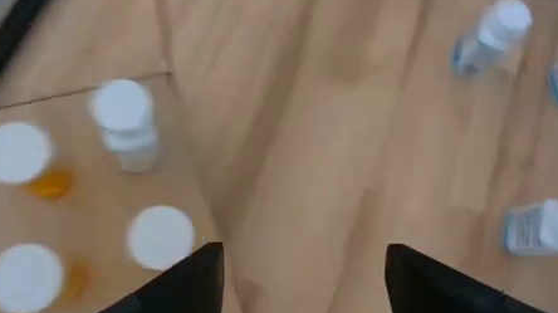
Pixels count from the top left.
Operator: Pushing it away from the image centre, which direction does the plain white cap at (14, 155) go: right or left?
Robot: Left
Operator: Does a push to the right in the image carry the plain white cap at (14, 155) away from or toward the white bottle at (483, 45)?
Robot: Toward
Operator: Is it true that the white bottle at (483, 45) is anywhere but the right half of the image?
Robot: No
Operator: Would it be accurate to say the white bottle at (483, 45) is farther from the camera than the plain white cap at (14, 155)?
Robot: Yes
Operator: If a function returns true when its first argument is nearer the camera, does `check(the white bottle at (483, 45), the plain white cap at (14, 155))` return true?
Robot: No
